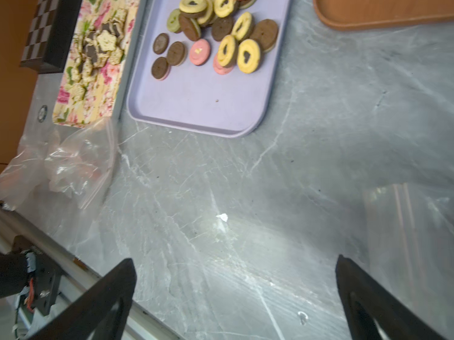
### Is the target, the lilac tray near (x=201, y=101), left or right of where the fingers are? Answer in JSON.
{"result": "left"}

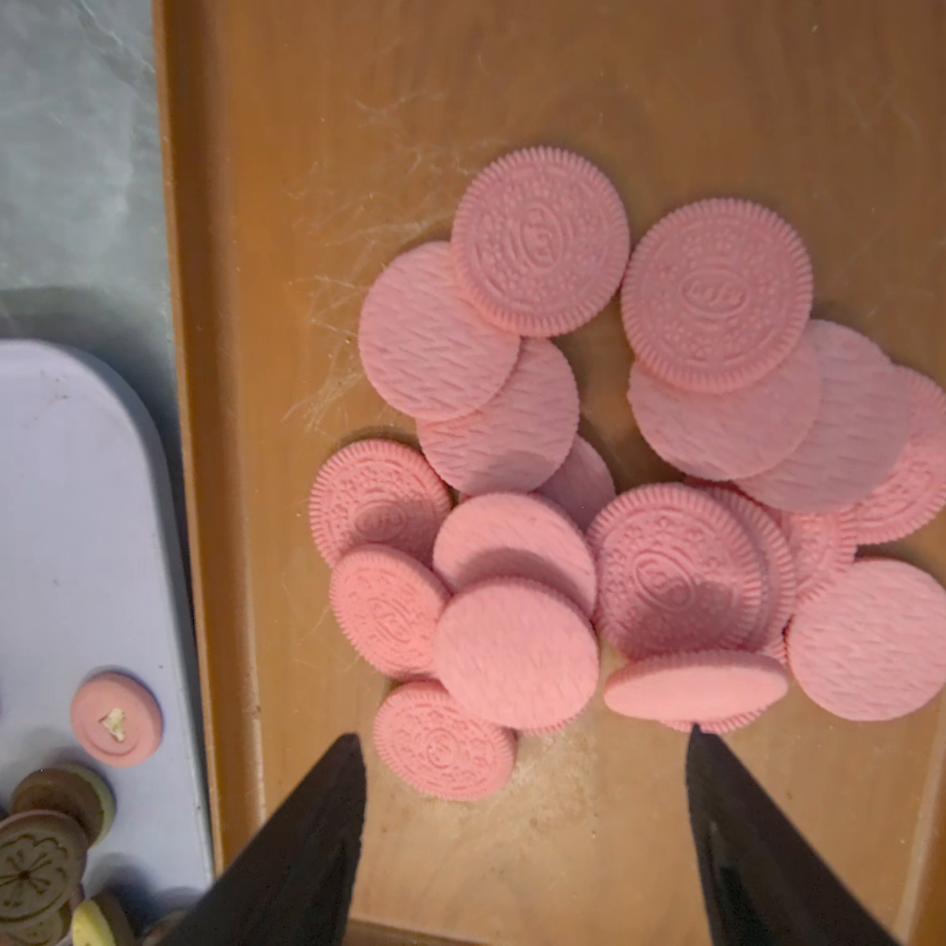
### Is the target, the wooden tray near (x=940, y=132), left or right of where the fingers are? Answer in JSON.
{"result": "right"}

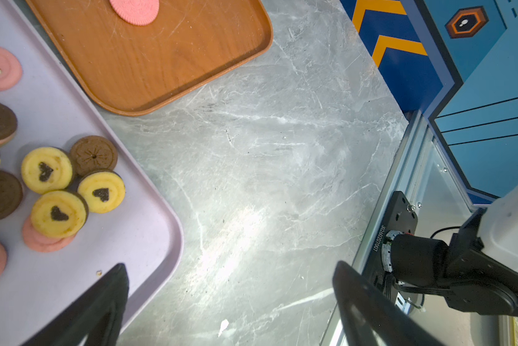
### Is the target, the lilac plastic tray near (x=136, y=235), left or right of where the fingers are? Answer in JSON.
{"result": "left"}

